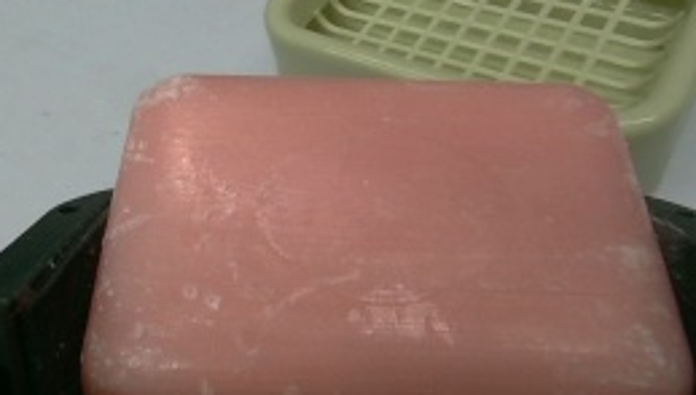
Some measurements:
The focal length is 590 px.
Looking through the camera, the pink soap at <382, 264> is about 2.8 in away.
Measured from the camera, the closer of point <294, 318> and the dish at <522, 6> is point <294, 318>.
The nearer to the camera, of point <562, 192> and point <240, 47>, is point <562, 192>.
